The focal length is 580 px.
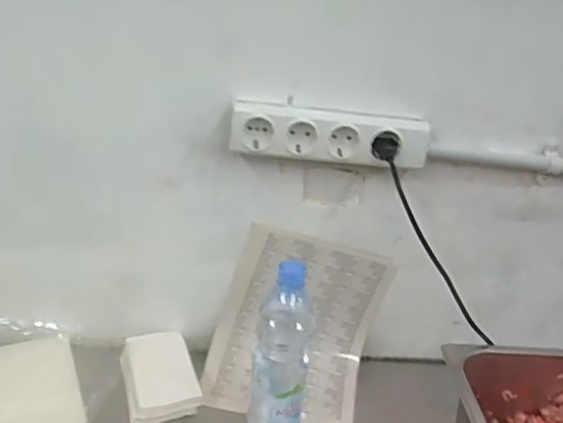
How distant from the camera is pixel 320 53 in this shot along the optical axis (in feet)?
2.51

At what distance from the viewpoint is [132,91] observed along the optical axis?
0.80 meters

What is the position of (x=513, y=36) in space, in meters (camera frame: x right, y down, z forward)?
(0.269, -0.203, 0.653)

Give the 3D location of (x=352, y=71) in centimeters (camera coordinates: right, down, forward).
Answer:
(9.4, -18.5, 75.7)

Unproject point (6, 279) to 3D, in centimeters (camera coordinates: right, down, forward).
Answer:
(-37.1, 9.1, 80.4)

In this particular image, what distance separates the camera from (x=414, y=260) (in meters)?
0.79

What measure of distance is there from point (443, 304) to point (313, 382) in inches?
8.40

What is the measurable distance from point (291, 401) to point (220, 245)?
22.5 cm

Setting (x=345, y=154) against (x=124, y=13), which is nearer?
(x=345, y=154)

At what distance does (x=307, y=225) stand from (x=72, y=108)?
0.35 meters

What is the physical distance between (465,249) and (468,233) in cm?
2.5

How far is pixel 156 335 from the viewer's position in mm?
816

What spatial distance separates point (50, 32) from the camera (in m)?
0.75

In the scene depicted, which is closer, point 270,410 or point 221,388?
point 270,410

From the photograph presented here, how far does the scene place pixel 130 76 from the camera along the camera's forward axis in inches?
31.12

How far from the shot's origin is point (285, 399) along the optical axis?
2.218 ft

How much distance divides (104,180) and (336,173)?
0.33 meters

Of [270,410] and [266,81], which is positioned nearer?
[270,410]

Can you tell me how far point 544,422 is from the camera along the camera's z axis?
701 millimetres

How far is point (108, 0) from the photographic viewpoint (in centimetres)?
75.6

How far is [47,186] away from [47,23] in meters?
0.21
